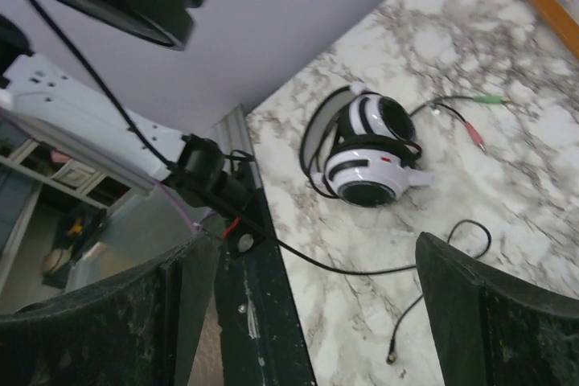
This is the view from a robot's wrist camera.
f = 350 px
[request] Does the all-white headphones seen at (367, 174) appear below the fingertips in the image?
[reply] No.
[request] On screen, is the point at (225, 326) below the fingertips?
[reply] Yes.
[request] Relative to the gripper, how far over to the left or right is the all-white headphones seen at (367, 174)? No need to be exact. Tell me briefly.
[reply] Something like 5 cm to the right.
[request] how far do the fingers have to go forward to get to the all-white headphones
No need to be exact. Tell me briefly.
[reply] 17 cm or so.
